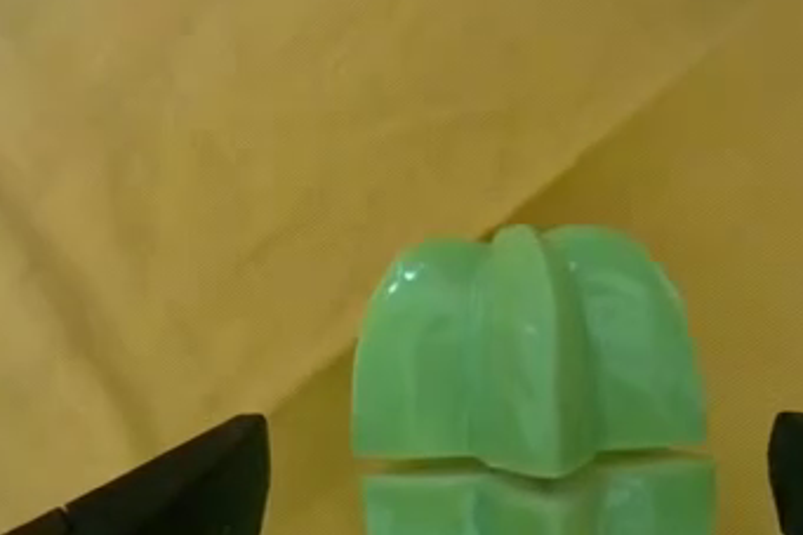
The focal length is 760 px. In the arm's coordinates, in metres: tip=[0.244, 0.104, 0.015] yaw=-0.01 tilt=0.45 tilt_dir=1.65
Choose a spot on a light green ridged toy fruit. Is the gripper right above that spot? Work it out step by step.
Light green ridged toy fruit: at (526, 354)
Where the gripper would land: (501, 449)
Error right in the picture: about 0.003 m
Error up in the picture: about 0.013 m
Picture right, in the arm's axes = (cos(yaw), sin(yaw)) = (cos(-0.01), sin(-0.01)) = (1.000, -0.010)
Picture up, in the arm's axes = (-sin(yaw), cos(yaw)) = (0.010, 1.000)
Move = error right * picture right + error up * picture up = 0.003 * (1.000, -0.010) + 0.013 * (0.010, 1.000) = (0.003, 0.013) m
New position = tip + move = (0.244, 0.104) + (0.003, 0.013) = (0.247, 0.117) m
Length of the move = sqrt(0.003^2 + 0.013^2) = 0.013 m
Lined up (within 0.02 m)? 0.013 < 0.02, so yes
